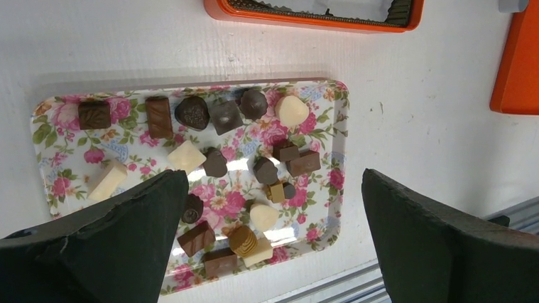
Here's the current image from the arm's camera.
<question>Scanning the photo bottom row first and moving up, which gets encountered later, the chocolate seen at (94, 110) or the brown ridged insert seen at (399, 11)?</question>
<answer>the brown ridged insert</answer>
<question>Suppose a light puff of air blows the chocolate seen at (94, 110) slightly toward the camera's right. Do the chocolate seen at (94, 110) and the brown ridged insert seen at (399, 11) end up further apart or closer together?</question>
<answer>closer together</answer>
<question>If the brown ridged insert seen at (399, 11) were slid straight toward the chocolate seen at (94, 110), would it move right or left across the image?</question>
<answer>left</answer>
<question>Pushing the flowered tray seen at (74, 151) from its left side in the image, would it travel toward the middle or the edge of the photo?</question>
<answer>the middle</answer>
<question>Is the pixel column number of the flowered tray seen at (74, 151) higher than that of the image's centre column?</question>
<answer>no</answer>
